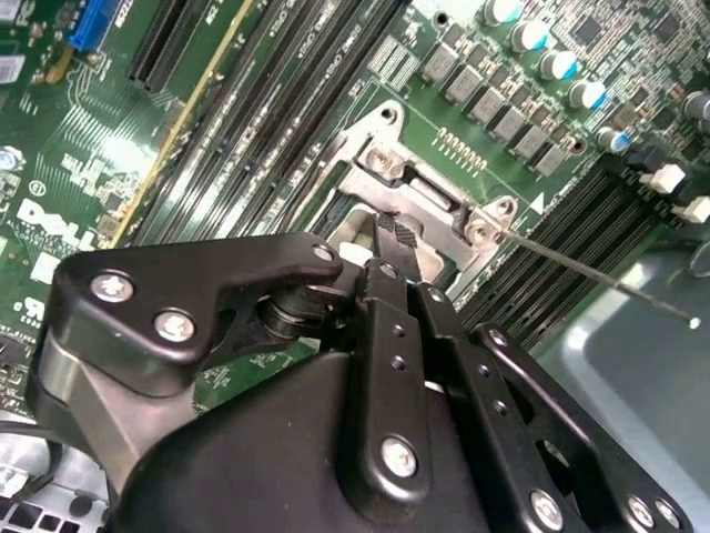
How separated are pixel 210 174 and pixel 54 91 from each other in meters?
0.05

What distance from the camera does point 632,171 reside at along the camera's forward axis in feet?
0.48

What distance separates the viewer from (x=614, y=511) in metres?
0.08

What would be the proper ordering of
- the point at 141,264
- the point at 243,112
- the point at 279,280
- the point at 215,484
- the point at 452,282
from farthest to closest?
the point at 452,282 > the point at 243,112 > the point at 279,280 > the point at 141,264 > the point at 215,484

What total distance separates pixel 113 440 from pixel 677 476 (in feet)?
0.51

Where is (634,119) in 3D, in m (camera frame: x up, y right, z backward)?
(0.050, 0.097, -0.151)

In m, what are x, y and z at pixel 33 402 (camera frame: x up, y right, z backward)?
(-0.024, -0.056, -0.076)

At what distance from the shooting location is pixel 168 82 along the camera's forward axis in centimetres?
13.5

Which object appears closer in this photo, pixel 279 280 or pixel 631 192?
pixel 279 280

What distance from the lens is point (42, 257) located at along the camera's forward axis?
0.16 metres

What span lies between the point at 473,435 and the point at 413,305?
49 mm

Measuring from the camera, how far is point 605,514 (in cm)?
8.4

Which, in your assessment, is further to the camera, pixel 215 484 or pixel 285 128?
pixel 285 128

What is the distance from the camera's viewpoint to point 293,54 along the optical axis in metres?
0.13

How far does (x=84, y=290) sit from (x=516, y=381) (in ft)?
0.32

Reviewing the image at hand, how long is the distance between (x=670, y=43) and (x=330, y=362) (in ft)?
0.50

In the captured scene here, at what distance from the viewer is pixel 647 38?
0.14 metres

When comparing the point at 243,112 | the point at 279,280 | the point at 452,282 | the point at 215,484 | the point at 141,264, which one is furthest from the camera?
the point at 452,282

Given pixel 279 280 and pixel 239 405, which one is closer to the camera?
pixel 239 405

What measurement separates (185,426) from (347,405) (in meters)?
0.03

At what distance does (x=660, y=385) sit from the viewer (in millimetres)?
153

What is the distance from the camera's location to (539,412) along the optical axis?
0.11 m

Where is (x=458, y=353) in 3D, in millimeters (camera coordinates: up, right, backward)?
(-21, 24, -101)
